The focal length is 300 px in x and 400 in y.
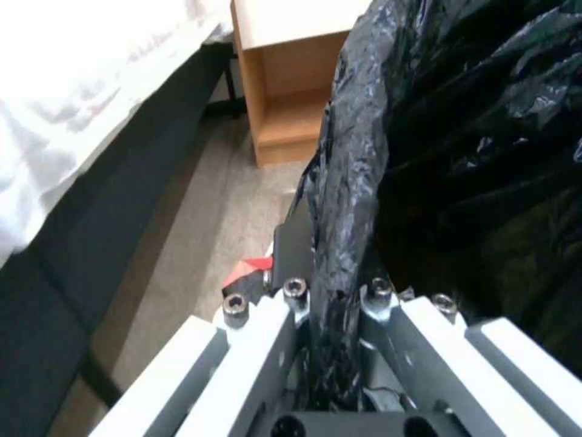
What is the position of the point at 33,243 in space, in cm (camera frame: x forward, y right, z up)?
(29.6, -25.8, -2.0)

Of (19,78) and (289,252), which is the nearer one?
(289,252)

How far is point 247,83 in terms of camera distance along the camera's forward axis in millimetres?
843

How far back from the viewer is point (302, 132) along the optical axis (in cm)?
91.8

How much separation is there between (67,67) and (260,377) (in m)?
0.35

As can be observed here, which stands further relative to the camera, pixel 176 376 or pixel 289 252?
pixel 289 252

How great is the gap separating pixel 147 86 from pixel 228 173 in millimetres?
506

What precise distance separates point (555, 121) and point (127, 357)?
0.67 meters

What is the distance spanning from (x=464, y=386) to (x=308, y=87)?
45.35 inches

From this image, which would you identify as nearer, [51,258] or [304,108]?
[51,258]

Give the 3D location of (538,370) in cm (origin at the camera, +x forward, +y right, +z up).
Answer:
(6.6, 5.6, -2.6)

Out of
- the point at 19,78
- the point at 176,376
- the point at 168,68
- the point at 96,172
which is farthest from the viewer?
the point at 168,68

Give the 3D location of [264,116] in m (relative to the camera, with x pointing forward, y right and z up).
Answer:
(1.040, -0.087, 0.266)

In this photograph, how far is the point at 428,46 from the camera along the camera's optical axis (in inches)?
5.20

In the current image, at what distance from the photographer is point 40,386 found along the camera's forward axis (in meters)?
0.30

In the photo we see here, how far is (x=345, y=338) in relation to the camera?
0.08 meters

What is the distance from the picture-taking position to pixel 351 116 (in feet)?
0.32

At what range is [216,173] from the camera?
97.4 cm

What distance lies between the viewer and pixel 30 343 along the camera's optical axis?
288 mm

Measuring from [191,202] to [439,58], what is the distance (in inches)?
32.84

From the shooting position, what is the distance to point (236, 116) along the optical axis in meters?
1.24

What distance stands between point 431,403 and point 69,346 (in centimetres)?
39.4

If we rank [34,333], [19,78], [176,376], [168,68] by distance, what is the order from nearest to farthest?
[176,376] < [19,78] < [34,333] < [168,68]
